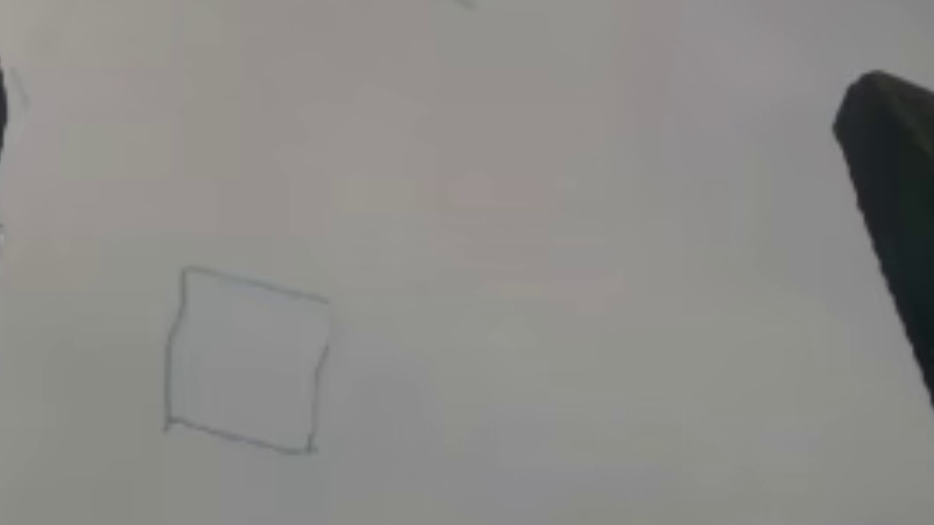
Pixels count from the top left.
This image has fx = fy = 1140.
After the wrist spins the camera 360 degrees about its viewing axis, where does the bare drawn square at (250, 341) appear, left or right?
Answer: left
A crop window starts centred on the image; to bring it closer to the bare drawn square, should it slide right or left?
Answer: left
